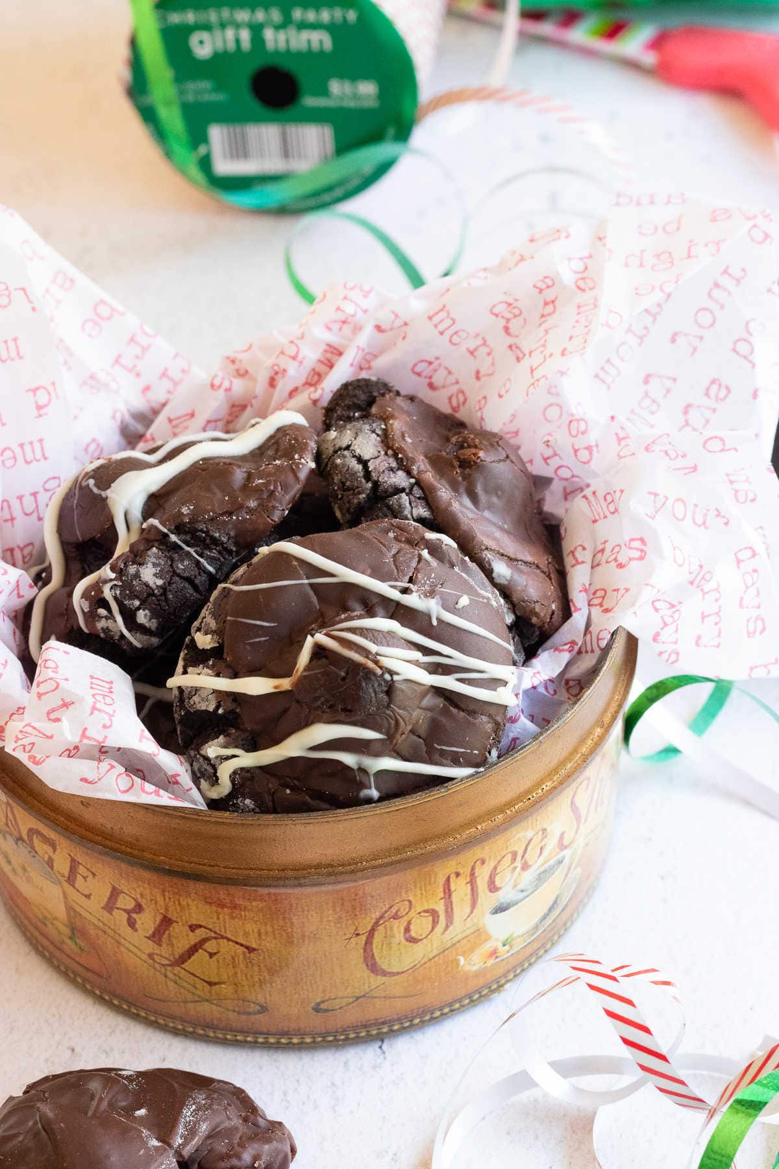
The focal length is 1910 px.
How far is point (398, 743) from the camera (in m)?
0.360
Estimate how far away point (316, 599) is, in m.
0.366
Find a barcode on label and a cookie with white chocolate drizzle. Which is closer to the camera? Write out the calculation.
Barcode on label: pixel (269, 146), depth ≈ 61.4 cm
Cookie with white chocolate drizzle: pixel (343, 672), depth ≈ 35.7 cm
Depths: 35.7 < 61.4
Answer: cookie with white chocolate drizzle
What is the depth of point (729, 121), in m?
0.681
